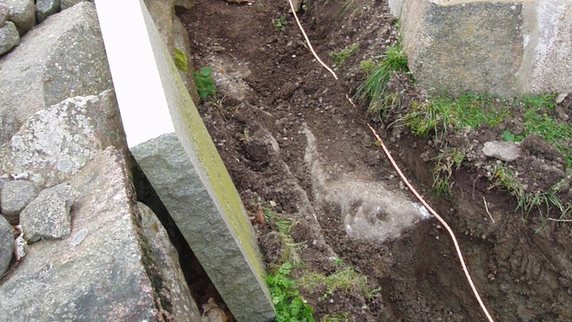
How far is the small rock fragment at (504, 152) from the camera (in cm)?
333.4
